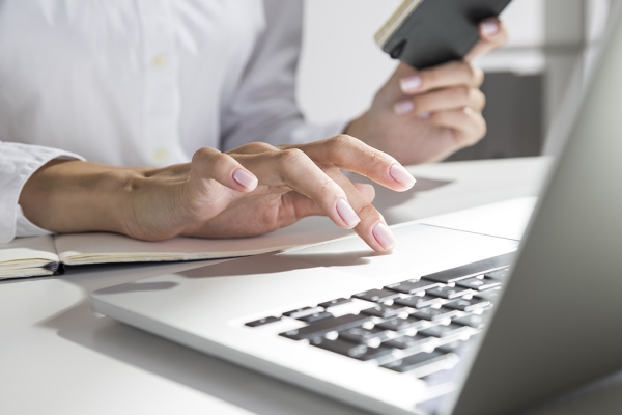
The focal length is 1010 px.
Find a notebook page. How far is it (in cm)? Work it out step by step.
Location: (167, 247)
Edges: (57, 251), (324, 237)
Span in pixels = √((324 − 57)² + (251 − 237)²) = 267 px
Real span ≈ 18.2 cm
Depth = focal length × real span ÷ span in pixels = 1010 × 18.2 ÷ 267 = 68.8 cm
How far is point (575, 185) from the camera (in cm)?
40.1
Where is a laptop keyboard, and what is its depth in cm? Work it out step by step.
Location: (405, 317)
Edges: (246, 324), (499, 293)
Span in pixels = √((499 − 246)² + (324 − 293)²) = 255 px
Real span ≈ 12.0 cm
Depth = focal length × real span ÷ span in pixels = 1010 × 12.0 ÷ 255 = 47.5 cm
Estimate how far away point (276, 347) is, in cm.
47.3
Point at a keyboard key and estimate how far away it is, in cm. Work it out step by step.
Location: (327, 327)
Edges: (280, 335), (369, 316)
Span in pixels = √((369 − 280)² + (335 − 316)²) = 91 px
Real span ≈ 4.3 cm
Depth = focal length × real span ÷ span in pixels = 1010 × 4.3 ÷ 91 = 47.7 cm
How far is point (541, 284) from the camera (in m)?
0.410
